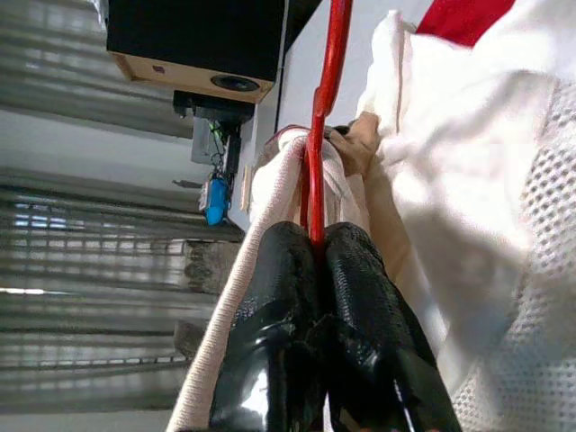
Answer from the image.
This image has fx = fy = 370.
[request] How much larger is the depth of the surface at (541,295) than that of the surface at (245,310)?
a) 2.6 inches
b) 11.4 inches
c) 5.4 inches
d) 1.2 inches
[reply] a) 2.6 inches
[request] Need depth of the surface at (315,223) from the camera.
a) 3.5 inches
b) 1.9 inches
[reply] a) 3.5 inches
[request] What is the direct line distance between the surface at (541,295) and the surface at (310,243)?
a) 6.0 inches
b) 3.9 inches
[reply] b) 3.9 inches
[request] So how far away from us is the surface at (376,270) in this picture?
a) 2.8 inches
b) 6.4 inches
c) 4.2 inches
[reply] a) 2.8 inches
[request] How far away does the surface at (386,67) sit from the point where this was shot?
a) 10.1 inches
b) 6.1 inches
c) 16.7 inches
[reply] a) 10.1 inches
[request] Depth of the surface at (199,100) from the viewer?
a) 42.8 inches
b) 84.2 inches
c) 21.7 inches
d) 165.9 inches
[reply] a) 42.8 inches
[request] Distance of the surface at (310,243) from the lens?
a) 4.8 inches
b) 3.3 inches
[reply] b) 3.3 inches
